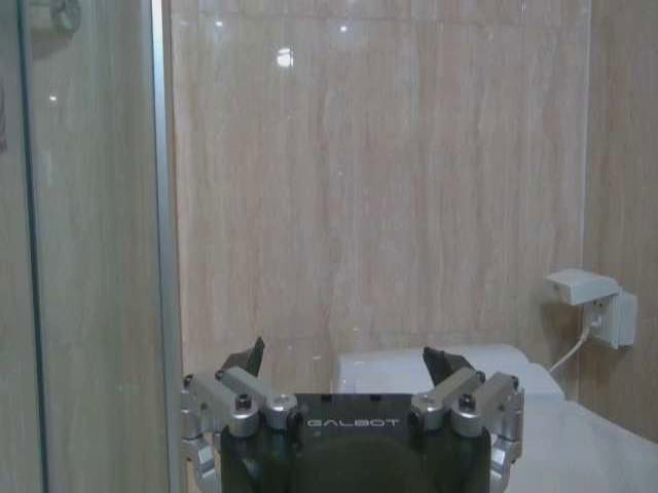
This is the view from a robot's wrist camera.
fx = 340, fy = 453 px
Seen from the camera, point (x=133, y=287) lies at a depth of 74.5 centimetres.
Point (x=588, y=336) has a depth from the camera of 81.5 centimetres.
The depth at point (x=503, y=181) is 85.3 centimetres.
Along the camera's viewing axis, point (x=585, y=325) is 80.7 centimetres out.
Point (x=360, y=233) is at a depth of 83.3 centimetres.
